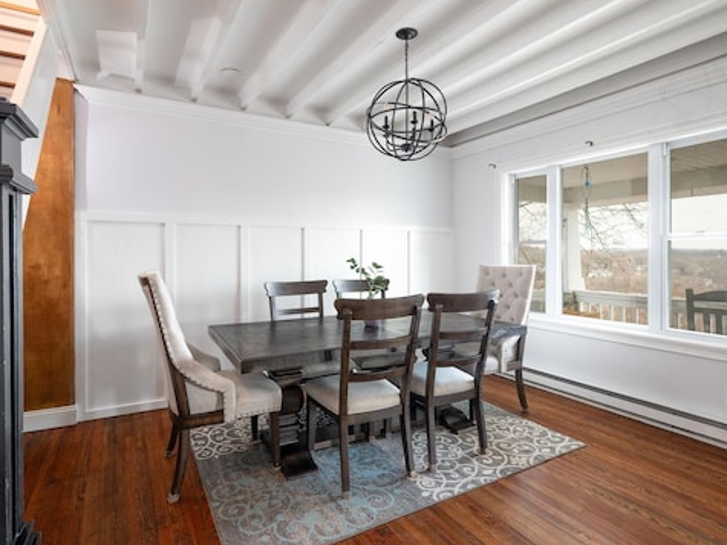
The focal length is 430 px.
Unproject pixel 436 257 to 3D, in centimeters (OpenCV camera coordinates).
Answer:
(86, -18, 503)

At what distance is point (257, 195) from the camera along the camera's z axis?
386 centimetres

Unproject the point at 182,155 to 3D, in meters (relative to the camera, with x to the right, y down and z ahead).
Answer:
(-1.52, -0.99, 3.56)

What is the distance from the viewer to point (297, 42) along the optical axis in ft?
8.70

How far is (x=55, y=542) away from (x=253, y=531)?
86 cm

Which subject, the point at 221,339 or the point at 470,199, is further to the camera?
the point at 470,199

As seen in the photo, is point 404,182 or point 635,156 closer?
point 635,156

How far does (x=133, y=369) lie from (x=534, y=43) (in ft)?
12.2

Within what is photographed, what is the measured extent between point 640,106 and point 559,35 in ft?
3.69

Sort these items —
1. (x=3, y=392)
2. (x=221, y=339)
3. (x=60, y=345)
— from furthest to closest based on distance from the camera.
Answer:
(x=60, y=345) → (x=221, y=339) → (x=3, y=392)

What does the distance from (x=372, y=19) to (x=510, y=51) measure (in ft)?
3.07

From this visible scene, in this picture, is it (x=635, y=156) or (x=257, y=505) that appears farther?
(x=635, y=156)

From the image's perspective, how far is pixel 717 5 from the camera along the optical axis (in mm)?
2325

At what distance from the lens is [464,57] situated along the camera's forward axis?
303 centimetres

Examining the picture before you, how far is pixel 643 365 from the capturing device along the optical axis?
3.36 m

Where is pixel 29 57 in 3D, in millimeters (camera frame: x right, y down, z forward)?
(-1584, -1022, 1981)

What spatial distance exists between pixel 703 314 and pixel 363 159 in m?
3.18

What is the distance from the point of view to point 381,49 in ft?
9.56

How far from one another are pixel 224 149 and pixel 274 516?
290cm

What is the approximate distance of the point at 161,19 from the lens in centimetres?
259

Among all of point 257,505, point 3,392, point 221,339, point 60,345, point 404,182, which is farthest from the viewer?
point 404,182

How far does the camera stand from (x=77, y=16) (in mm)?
2526

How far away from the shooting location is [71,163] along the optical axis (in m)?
3.11
